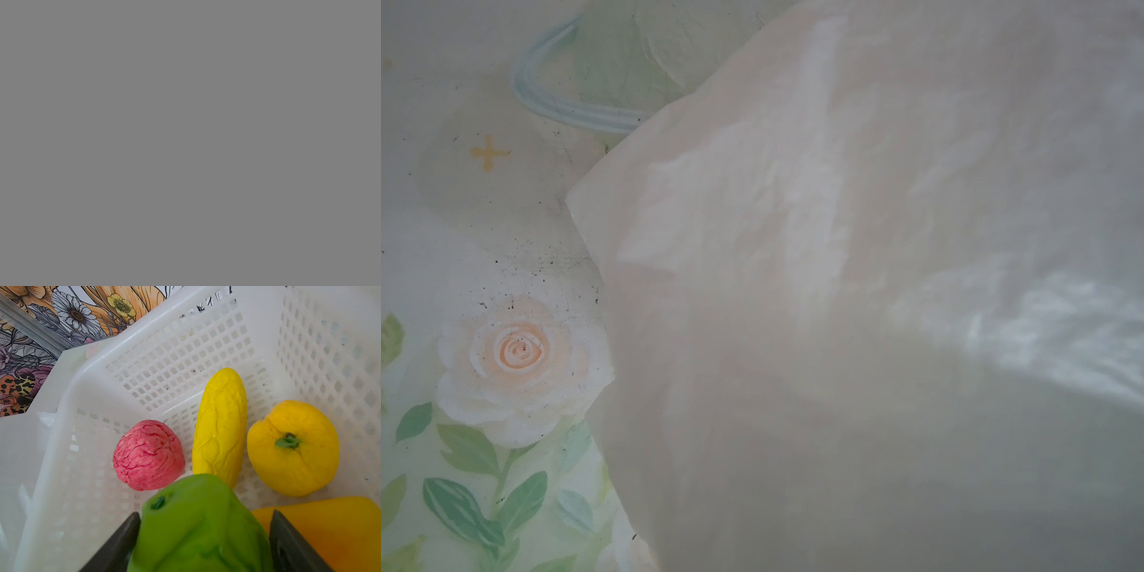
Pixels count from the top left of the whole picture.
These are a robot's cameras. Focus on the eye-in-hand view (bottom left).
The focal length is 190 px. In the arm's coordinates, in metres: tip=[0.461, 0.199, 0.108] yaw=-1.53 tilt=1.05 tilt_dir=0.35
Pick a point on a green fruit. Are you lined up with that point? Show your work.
Green fruit: at (198, 527)
Where the gripper would land if it went straight down: (203, 522)
Offset right in the image ≈ 0.011 m, after correcting for the viewing angle (in raw pixels, the point is left of the landing spot)
Offset up in the image ≈ -0.002 m
Image right, in the arm's axes = (cos(yaw), sin(yaw)) = (cos(-1.53), sin(-1.53)) = (0.041, -0.999)
Image up, in the arm's axes = (-sin(yaw), cos(yaw)) = (0.999, 0.041)
Move = offset right × image right + offset up × image up = 0.011 × (0.041, -0.999) + (-0.002) × (0.999, 0.041) = (-0.002, -0.011) m
Goal = tip + move = (0.461, 0.199) + (-0.002, -0.011) = (0.459, 0.188) m
Length of the move = √((-0.002)² + (-0.011)²) = 0.011 m
Lined up (within 0.02 m)? 0.011 < 0.02, so yes
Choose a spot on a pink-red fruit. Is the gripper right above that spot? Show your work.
Pink-red fruit: at (149, 455)
Where the gripper would land if it went straight down: (203, 522)
Offset right in the image ≈ -0.075 m
Offset up in the image ≈ 0.053 m
Image right, in the arm's axes = (cos(yaw), sin(yaw)) = (cos(-1.53), sin(-1.53)) = (0.041, -0.999)
Image up, in the arm's axes = (-sin(yaw), cos(yaw)) = (0.999, 0.041)
Move = offset right × image right + offset up × image up = -0.075 × (0.041, -0.999) + 0.053 × (0.999, 0.041) = (0.050, 0.077) m
Goal = tip + move = (0.461, 0.199) + (0.050, 0.077) = (0.511, 0.276) m
Length of the move = √(0.050² + 0.077²) = 0.092 m
Lined up (within 0.02 m)? 0.092 ≥ 0.02, so no
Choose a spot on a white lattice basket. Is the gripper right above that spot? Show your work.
White lattice basket: at (189, 355)
Where the gripper would land if it went straight down: (203, 522)
Offset right in the image ≈ -0.044 m
Offset up in the image ≈ 0.173 m
Image right, in the arm's axes = (cos(yaw), sin(yaw)) = (cos(-1.53), sin(-1.53)) = (0.041, -0.999)
Image up, in the arm's axes = (-sin(yaw), cos(yaw)) = (0.999, 0.041)
Move = offset right × image right + offset up × image up = -0.044 × (0.041, -0.999) + 0.173 × (0.999, 0.041) = (0.171, 0.051) m
Goal = tip + move = (0.461, 0.199) + (0.171, 0.051) = (0.632, 0.250) m
Length of the move = √(0.171² + 0.051²) = 0.178 m
Lined up (within 0.02 m)? 0.178 ≥ 0.02, so no
